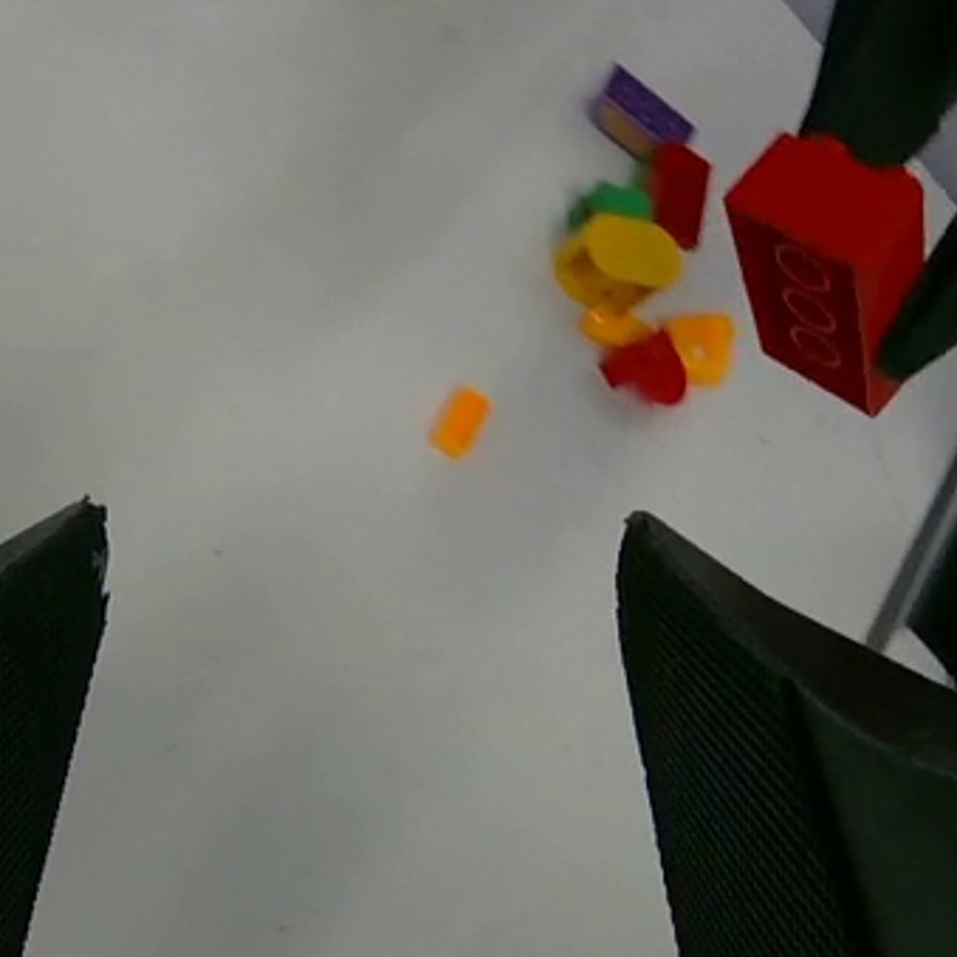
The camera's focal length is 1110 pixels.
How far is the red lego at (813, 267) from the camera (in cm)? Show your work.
Actual size ≈ 3.2 cm
Edge pixels: (738, 251), (906, 288)
Size in pixels = sqrt((906 - 738)^2 + (288 - 251)^2) = 172 px
Depth = focal length * actual size / size in pixels = 1110 * 3.2 / 172 = 20.7 cm
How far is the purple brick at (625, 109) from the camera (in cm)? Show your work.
Actual size ≈ 4.5 cm
Edge pixels: (603, 91), (664, 141)
Size in pixels = sqrt((664 - 603)^2 + (141 - 91)^2) = 79 px
Depth = focal length * actual size / size in pixels = 1110 * 4.5 / 79 = 63.2 cm
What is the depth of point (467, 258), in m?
0.563
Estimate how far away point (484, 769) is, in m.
0.466
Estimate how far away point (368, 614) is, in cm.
46.7
